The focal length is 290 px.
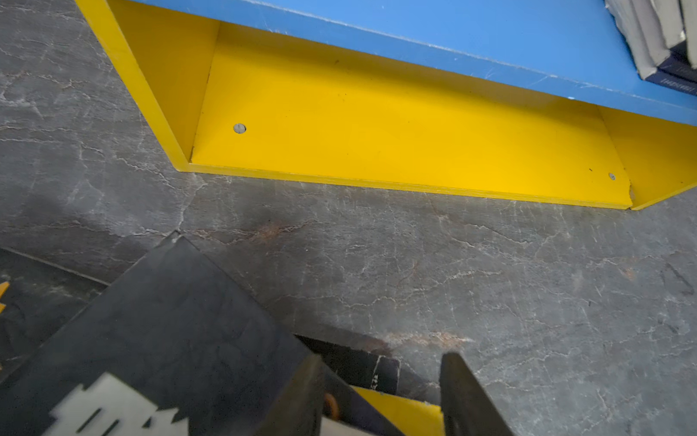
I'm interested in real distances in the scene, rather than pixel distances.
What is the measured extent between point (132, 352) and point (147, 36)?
0.147 m

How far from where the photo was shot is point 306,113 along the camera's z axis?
273mm

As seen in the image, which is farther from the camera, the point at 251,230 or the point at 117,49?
the point at 251,230

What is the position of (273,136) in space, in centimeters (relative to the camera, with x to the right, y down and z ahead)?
(-6.3, -6.7, 25.7)

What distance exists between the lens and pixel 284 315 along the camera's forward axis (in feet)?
0.725

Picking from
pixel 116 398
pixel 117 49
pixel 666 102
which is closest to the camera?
pixel 116 398

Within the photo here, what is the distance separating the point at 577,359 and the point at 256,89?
0.374m

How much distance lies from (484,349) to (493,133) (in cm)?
21.3

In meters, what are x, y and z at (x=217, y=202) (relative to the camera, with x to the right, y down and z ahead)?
(-0.102, -0.012, 0.242)

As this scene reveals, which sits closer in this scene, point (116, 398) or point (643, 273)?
point (116, 398)

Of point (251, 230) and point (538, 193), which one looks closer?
point (251, 230)

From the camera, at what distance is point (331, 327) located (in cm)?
22.4

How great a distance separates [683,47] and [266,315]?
28.8cm

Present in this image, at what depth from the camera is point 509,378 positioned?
233 millimetres

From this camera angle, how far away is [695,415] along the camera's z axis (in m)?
0.250

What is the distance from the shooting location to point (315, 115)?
0.898ft

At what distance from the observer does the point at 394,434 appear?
157 millimetres

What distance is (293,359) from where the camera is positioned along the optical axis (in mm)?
153

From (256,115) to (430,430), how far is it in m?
0.262

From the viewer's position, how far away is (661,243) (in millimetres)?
323

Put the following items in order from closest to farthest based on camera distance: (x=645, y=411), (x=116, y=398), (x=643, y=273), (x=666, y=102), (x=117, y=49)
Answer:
(x=116, y=398)
(x=117, y=49)
(x=666, y=102)
(x=645, y=411)
(x=643, y=273)

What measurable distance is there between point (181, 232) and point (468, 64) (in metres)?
0.222

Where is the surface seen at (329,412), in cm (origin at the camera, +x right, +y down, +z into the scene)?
(-0.9, 9.2, 15.4)
